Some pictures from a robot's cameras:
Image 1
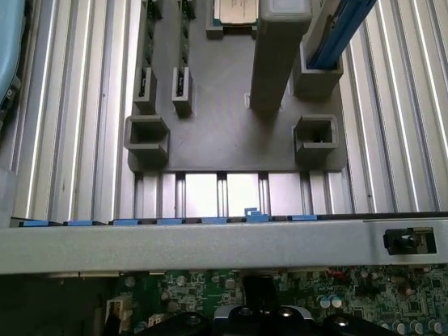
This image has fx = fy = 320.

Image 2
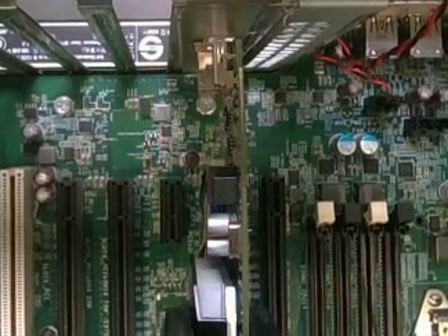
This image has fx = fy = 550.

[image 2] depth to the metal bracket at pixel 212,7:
117 mm
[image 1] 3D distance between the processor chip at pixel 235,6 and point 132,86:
136 mm
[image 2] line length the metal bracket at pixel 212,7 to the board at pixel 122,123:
112 mm
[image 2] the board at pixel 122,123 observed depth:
221 mm
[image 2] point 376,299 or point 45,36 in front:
point 45,36
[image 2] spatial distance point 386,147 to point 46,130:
141 mm
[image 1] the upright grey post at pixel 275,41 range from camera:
204 mm
